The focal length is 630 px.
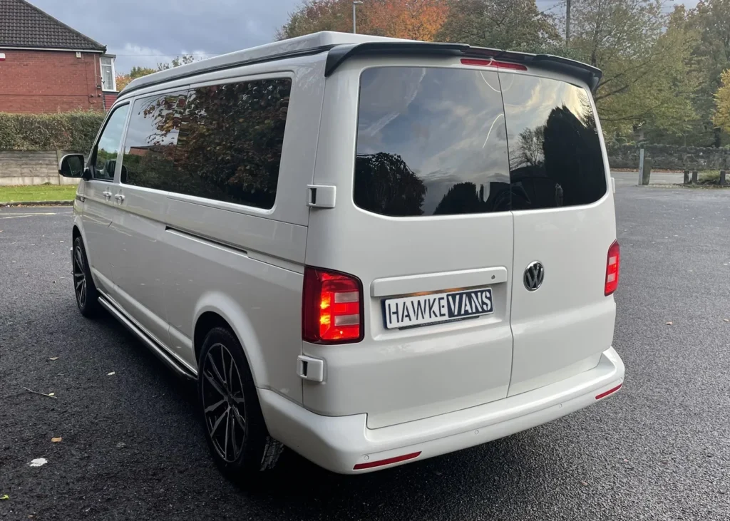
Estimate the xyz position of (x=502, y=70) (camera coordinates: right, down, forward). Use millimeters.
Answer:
(613, -850, 2795)

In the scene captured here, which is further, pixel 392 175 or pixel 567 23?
pixel 567 23

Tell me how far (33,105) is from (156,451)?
118ft

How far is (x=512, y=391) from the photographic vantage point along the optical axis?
2.86 meters

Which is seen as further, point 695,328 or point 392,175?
point 695,328

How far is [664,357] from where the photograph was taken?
5039 mm

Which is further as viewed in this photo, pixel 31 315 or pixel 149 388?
pixel 31 315

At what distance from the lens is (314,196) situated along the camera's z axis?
241 cm

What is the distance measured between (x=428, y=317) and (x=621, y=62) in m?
29.2

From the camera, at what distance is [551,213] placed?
290cm

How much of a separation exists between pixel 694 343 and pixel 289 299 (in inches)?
168

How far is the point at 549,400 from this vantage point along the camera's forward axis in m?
2.93

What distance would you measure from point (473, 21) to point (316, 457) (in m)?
29.5

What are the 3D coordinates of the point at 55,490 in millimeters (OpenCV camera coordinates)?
(-1520, 1133, 3080)

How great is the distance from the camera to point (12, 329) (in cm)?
571

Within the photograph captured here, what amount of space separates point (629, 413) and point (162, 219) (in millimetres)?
3169

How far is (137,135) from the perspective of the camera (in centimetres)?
433

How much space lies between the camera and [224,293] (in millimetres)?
3051

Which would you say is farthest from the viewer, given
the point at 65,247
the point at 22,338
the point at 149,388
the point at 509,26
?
the point at 509,26

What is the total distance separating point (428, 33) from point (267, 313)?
140ft

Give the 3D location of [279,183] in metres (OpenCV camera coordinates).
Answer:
(-0.36, -0.33, 2.66)

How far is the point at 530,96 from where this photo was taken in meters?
2.90

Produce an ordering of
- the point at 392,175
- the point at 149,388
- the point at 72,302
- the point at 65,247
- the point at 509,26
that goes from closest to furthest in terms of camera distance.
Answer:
the point at 392,175 → the point at 149,388 → the point at 72,302 → the point at 65,247 → the point at 509,26
